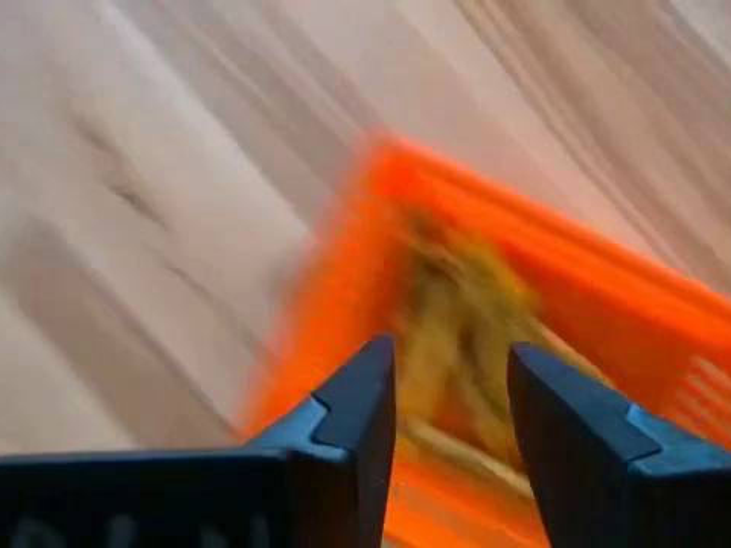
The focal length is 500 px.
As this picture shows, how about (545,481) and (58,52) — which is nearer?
(545,481)

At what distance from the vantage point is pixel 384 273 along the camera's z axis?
0.179 metres

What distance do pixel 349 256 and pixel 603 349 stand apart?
0.348 feet

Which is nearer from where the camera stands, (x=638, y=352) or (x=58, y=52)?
(x=638, y=352)

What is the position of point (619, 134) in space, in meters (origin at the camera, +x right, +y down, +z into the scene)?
(0.099, -0.054, 0.183)

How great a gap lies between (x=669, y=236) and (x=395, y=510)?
14.4cm

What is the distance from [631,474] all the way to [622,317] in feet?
0.472

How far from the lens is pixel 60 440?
0.828 ft

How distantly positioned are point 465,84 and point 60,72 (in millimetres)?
182

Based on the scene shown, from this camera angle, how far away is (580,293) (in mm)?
185

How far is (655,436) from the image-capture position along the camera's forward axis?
2.44 inches

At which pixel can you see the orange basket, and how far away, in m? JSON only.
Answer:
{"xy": [453, 318], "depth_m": 0.185}

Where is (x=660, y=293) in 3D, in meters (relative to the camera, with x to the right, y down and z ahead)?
(0.092, 0.006, 0.146)

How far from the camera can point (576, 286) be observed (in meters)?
0.185

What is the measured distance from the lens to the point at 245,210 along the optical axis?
0.221 metres

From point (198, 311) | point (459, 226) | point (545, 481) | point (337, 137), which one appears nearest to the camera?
point (545, 481)

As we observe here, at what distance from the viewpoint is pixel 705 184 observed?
17.6 centimetres

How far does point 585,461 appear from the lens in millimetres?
67
